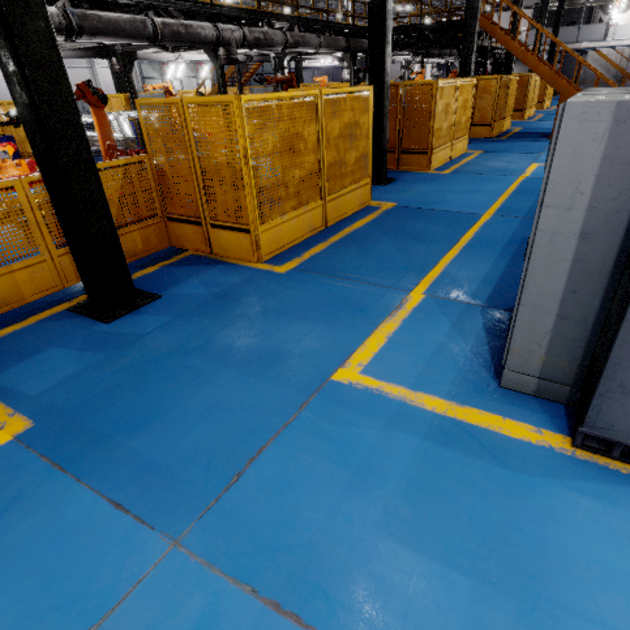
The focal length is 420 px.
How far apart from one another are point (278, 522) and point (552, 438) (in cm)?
213

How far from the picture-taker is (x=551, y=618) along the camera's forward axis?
1981 mm

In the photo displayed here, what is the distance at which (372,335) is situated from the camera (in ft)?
14.9

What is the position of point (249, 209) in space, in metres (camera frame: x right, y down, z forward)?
(-0.95, -1.52, 6.27)

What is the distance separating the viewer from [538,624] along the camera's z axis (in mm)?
1964

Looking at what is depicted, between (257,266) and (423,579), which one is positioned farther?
(257,266)

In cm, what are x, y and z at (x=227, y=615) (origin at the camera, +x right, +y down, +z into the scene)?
(-46, 159, 210)

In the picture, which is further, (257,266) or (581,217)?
(257,266)

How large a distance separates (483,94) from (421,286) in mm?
16219

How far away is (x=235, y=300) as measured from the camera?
18.0ft

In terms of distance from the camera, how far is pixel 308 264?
21.3ft

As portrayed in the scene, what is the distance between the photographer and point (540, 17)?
1049 inches

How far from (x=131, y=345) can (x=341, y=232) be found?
14.5 feet

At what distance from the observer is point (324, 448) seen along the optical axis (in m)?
3.11

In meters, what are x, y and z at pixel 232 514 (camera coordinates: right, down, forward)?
(-0.54, 1.31, 2.65)

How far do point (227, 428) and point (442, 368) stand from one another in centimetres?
206

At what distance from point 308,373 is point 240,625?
221cm

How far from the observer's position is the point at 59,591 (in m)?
2.27

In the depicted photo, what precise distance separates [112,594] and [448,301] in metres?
4.36

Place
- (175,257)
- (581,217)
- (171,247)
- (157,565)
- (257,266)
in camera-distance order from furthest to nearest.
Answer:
1. (171,247)
2. (175,257)
3. (257,266)
4. (581,217)
5. (157,565)

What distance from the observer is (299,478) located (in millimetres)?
2876

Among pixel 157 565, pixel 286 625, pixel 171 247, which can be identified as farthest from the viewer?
pixel 171 247
